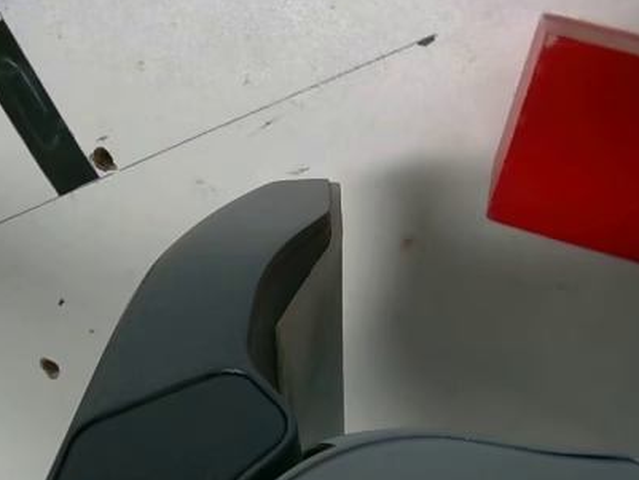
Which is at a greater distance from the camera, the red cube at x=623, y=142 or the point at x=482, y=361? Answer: the point at x=482, y=361
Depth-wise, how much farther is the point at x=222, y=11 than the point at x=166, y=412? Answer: Just about 9.5 cm.
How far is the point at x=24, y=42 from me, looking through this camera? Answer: The camera is 18.8 cm from the point at x=24, y=42.
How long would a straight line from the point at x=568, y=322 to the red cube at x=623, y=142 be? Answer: About 7.1 cm.
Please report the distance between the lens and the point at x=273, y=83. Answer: Roughly 17.1 cm.
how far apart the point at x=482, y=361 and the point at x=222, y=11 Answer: approx 12.5 cm
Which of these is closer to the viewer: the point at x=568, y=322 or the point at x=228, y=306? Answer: Closer: the point at x=228, y=306
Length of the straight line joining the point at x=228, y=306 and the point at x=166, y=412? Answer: My estimate is 1.8 cm.
